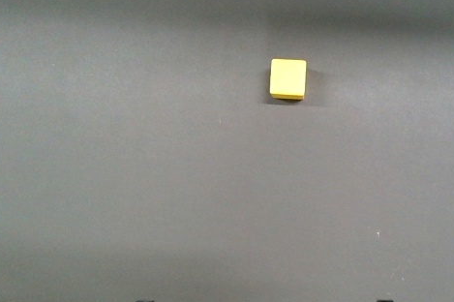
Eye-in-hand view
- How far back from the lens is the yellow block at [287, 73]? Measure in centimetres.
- Depth: 53.5 centimetres.
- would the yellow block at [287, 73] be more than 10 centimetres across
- no
